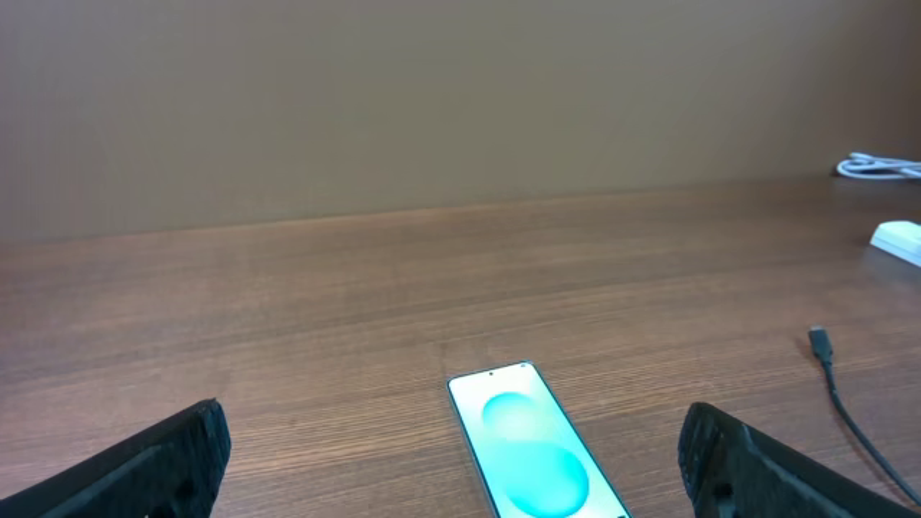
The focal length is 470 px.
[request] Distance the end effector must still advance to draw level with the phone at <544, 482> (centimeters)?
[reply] About 11.4 centimeters.
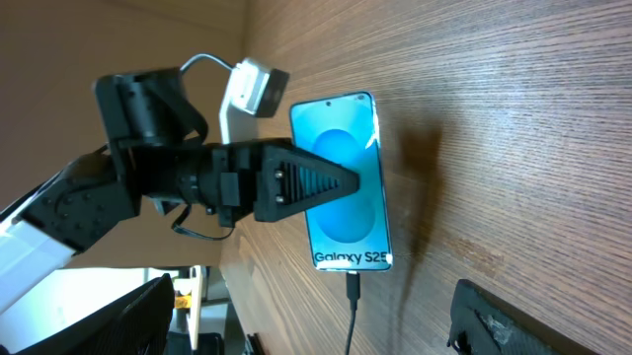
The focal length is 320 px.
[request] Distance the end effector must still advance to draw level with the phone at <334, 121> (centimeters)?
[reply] About 16.9 centimeters.
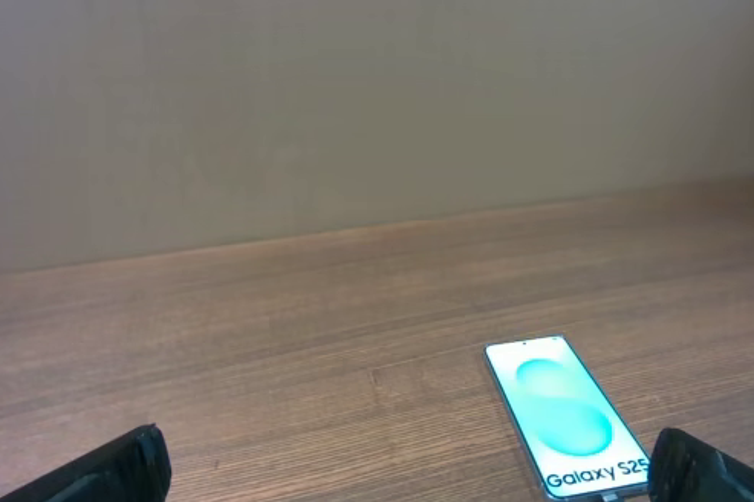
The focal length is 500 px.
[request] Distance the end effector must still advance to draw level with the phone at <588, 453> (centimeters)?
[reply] About 15.3 centimeters.
